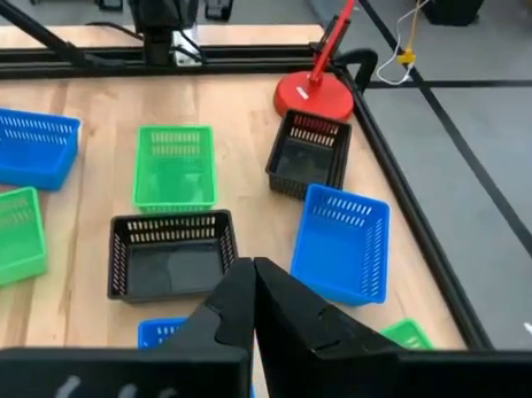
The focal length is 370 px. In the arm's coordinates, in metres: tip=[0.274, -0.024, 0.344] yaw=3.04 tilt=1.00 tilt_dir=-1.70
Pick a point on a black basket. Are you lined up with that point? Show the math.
Black basket: pixel (171, 250)
Going straight down, the gripper lands: below the image
Error right in the image ≈ -0.055 m
Error up in the image ≈ 0.203 m
Image right, in the arm's axes = (cos(yaw), sin(yaw)) = (cos(3.04), sin(3.04)) = (-0.995, 0.101)
Image up, in the arm's axes = (-sin(yaw), cos(yaw)) = (-0.101, -0.995)
Move = error right × image right + error up × image up = -0.055 × (-0.995, 0.101) + 0.203 × (-0.101, -0.995) = (0.034, -0.208) m
Goal = tip + move = (0.274, -0.024) + (0.034, -0.208) = (0.308, -0.232) m
Length of the move = √(0.034² + (-0.208)²) = 0.211 m
Lined up (within 0.02 m)? 0.211 ≥ 0.02, so no
